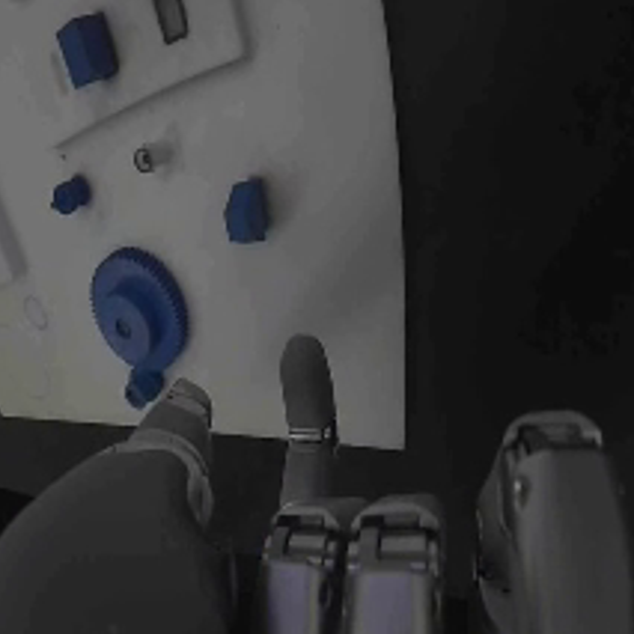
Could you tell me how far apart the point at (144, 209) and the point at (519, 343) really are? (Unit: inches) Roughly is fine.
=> 7 inches.
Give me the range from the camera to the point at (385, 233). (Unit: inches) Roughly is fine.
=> 7 inches.
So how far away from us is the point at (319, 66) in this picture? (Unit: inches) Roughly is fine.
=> 6 inches.
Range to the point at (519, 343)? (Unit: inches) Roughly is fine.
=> 7 inches.
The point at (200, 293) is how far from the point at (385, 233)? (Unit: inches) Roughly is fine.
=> 4 inches.
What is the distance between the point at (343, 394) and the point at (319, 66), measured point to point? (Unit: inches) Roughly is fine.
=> 5 inches.
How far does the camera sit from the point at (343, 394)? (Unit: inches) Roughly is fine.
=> 8 inches.
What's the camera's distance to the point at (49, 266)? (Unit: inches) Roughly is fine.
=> 9 inches.
